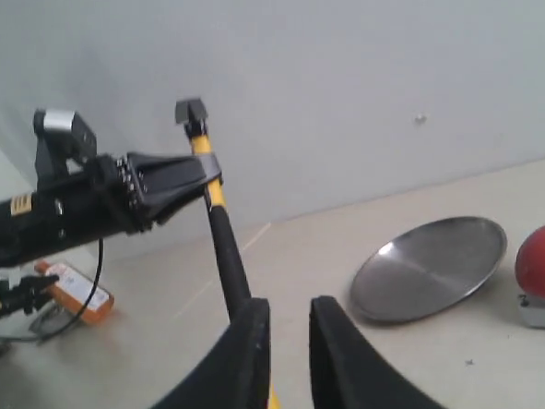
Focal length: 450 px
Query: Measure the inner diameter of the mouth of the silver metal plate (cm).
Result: 17.9
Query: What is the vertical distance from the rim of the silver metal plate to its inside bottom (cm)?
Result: 1.4
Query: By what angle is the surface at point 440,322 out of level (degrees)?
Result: 0
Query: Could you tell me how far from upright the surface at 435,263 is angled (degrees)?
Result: 87
